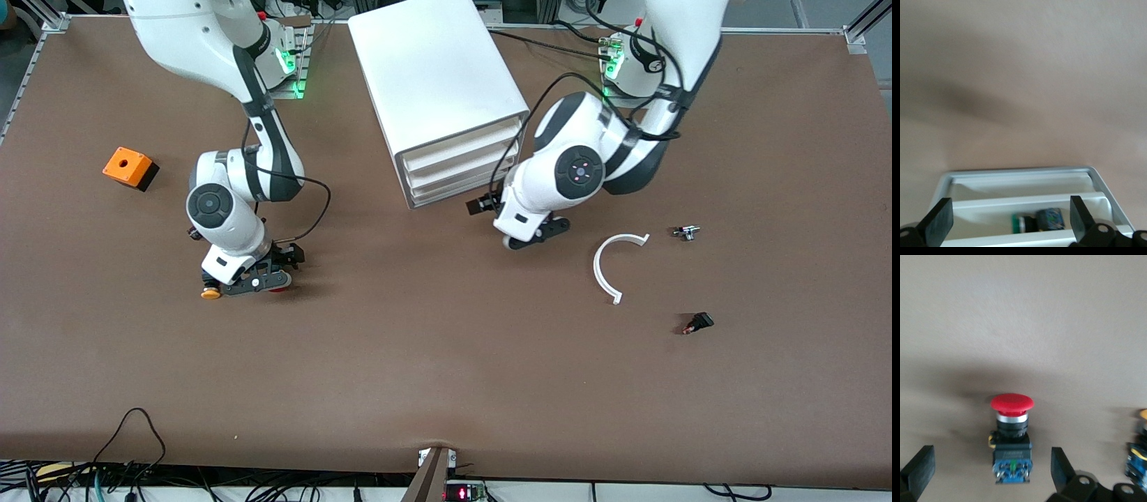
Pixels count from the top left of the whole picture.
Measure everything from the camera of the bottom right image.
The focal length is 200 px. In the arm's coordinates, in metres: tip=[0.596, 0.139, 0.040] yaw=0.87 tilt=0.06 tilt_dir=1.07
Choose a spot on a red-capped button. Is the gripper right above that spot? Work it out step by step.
Red-capped button: at (1013, 404)
Going straight down, the gripper lands at: (994, 444)
Gap right in the picture: about 0.017 m
Gap up in the picture: about 0.037 m
Picture right, in the arm's axes = (cos(yaw), sin(yaw)) = (cos(0.87), sin(0.87)) = (0.645, 0.764)
Picture up, in the arm's axes = (-sin(yaw), cos(yaw)) = (-0.764, 0.645)
Move = gap right * picture right + gap up * picture up = 0.017 * (0.645, 0.764) + 0.037 * (-0.764, 0.645) = (-0.017, 0.037) m
Goal = tip + move = (0.596, 0.139) + (-0.017, 0.037) = (0.579, 0.176) m
Length of the move = sqrt((-0.017)^2 + 0.037^2) = 0.041 m
Lined up (within 0.02 m)? 0.041 >= 0.02, so no
